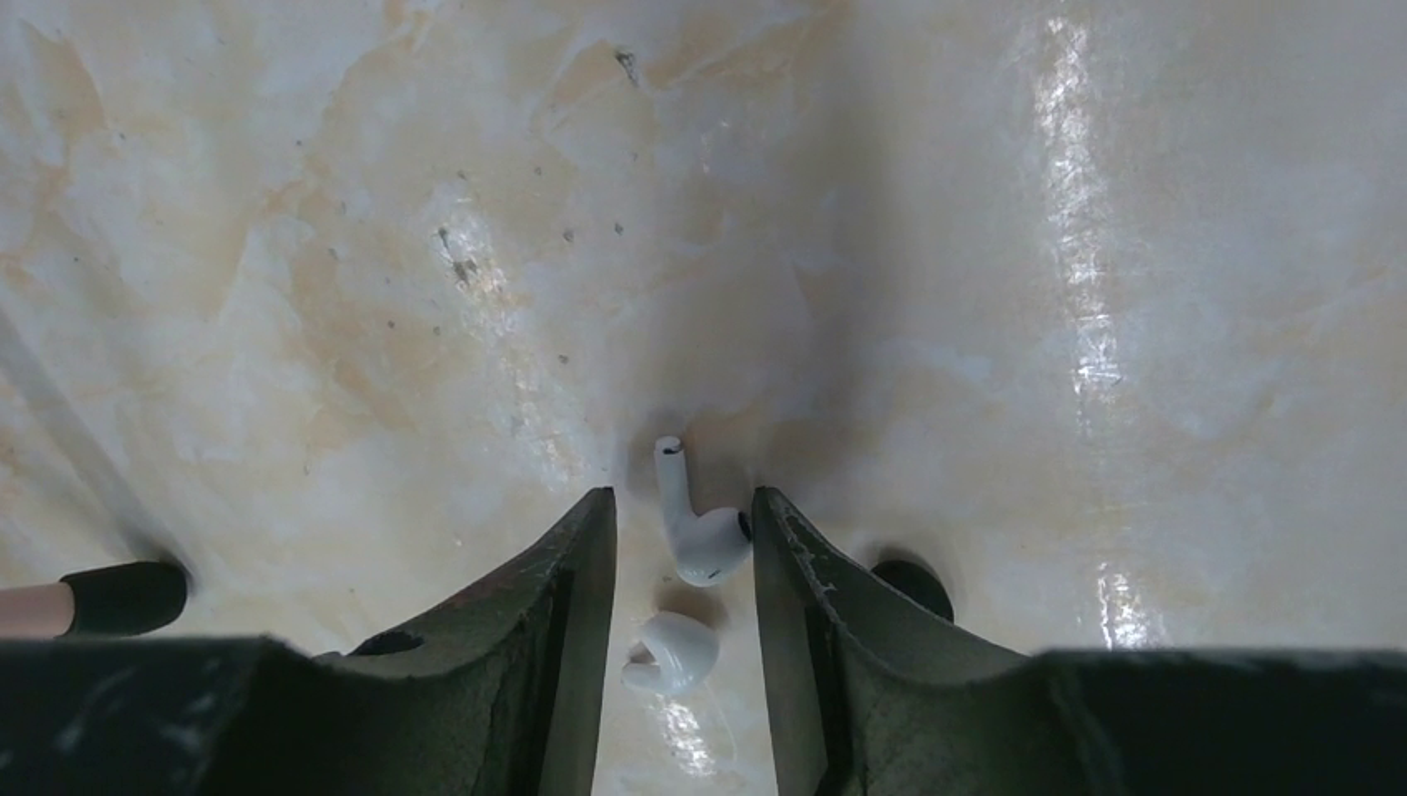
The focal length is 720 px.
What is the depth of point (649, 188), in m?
0.13
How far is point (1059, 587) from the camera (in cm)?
14.5
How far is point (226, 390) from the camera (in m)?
0.17
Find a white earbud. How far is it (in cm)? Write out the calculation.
Pixel: (681, 642)
Edges: (642, 644), (707, 674)
Size in pixels = √((707 − 642)² + (674 − 644)²) = 72 px
Physical size ≈ 1.6 cm
Distance from the camera = focal length × physical size ÷ size in pixels = 720 × 1.6 ÷ 72 = 16.0 cm
